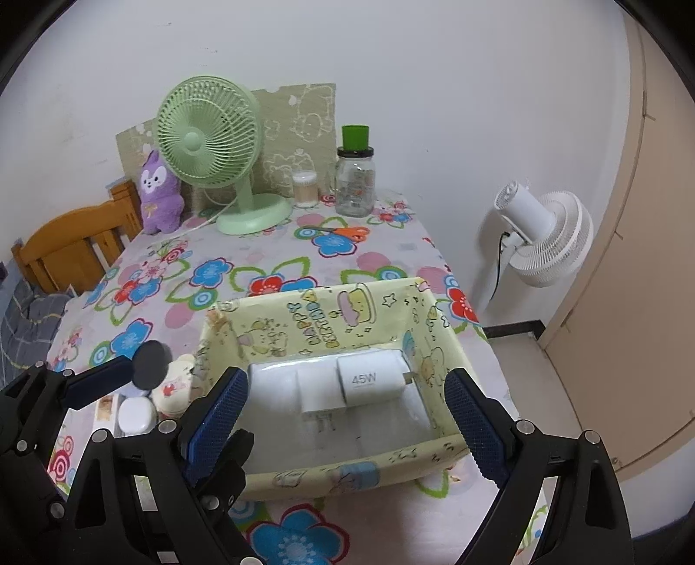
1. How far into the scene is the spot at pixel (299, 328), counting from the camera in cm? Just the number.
24.3
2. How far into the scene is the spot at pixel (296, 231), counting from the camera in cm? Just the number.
49.4
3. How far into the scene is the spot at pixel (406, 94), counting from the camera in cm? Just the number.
47.2
